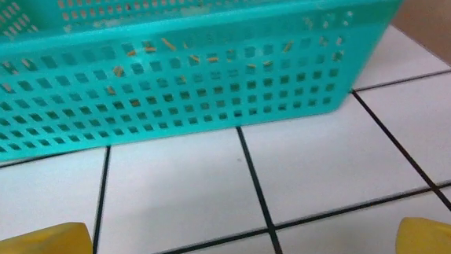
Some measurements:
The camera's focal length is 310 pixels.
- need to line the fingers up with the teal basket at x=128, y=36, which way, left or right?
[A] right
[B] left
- B
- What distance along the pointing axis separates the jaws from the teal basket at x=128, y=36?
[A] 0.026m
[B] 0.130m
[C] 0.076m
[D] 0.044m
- C
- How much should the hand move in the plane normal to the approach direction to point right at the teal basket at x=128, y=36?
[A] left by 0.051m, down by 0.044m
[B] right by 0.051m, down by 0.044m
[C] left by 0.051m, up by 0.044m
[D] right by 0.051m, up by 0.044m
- C
